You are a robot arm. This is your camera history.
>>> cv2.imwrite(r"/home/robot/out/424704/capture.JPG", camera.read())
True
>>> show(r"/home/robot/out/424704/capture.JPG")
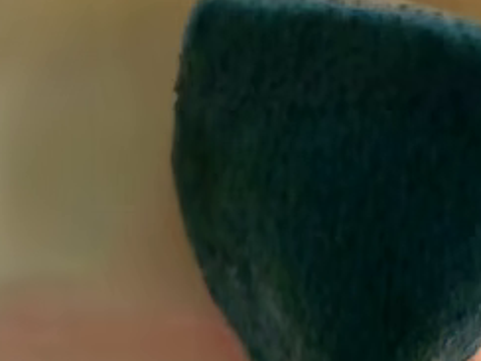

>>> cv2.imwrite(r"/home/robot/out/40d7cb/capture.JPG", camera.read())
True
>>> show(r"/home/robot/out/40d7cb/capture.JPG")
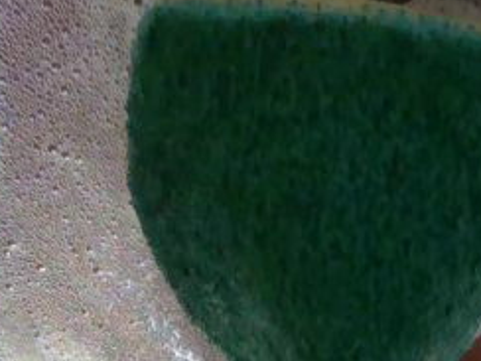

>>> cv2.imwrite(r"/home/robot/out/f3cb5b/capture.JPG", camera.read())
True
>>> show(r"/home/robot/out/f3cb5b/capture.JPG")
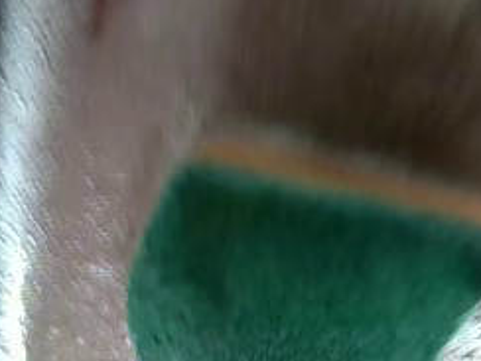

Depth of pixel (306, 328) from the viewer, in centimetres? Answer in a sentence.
Pixel (306, 328) is at a depth of 11.4cm.
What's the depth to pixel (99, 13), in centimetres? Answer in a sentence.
The estimated depth of pixel (99, 13) from the camera is 13.6cm.
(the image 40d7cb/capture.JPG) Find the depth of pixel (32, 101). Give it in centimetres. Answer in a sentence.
The scene depth at pixel (32, 101) is 10.4cm.
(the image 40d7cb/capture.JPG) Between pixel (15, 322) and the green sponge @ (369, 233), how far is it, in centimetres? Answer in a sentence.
The distance from the green sponge @ (369, 233) to pixel (15, 322) is 6.8cm.
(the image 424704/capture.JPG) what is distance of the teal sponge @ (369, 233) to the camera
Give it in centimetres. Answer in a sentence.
Looking through the camera, the teal sponge @ (369, 233) is about 7.9cm away.
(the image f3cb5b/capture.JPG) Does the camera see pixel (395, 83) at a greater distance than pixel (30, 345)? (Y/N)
N
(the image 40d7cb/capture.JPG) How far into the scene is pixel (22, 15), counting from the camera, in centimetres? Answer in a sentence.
Pixel (22, 15) lies at roughly 10.0cm from the camera.
